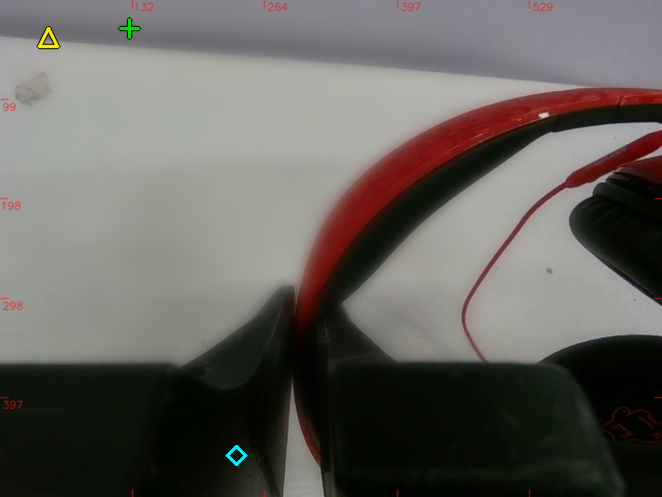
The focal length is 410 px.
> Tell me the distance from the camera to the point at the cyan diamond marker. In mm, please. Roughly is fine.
58
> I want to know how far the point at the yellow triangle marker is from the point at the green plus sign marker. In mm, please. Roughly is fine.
70
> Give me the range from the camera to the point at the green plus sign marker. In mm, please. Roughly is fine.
350
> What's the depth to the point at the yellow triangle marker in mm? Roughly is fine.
346
